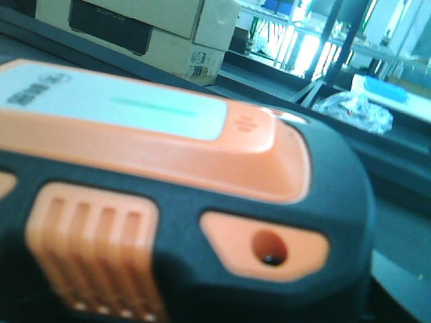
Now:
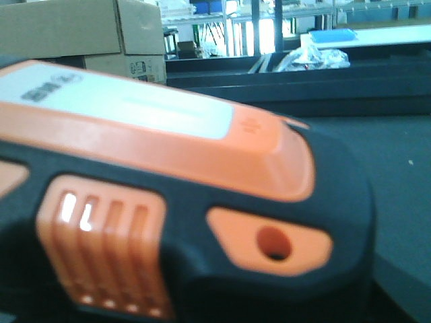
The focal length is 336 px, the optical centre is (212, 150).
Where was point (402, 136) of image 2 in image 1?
[421, 241]
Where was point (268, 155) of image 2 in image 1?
moved
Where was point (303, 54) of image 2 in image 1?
[352, 100]
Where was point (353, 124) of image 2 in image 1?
[378, 206]
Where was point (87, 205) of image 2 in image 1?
moved
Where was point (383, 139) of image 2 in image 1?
[402, 237]
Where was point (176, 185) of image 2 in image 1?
moved
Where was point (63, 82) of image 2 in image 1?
moved
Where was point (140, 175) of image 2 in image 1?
moved
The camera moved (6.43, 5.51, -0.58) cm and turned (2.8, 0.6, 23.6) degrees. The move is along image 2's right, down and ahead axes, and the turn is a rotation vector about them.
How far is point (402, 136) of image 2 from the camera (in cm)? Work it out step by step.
In image 1: (421, 241)
Lens distortion: small
Without the rotation = (421, 241) rotated by (-2.8, -0.6, -23.6) degrees = (440, 166)
Shift in x = 440 - 402 = 38 px
Pixels from centre = 440 - 212 = 228 px
Depth = (focal length * move right - pixels from centre * move ahead) / shift = (336 * 6.43 - 228 * (-0.58)) / 38 = (2160.48 - (-132.24)) / 38 = 2292.72 / 38 = 60.3 cm
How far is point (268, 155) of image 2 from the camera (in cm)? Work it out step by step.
In image 1: it moved, so can't triangulate
Estimated depth: about 6.7 cm
